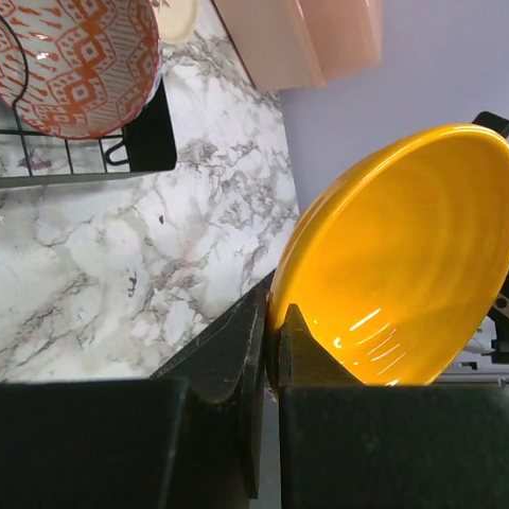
The depth of the small red-patterned bowl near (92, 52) is 30.0 centimetres.
The distance separating the rack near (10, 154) from the fingertips is 25.5 centimetres.
The lateral shift required before the jaws line up with the small red-patterned bowl is 14.3 centimetres left.
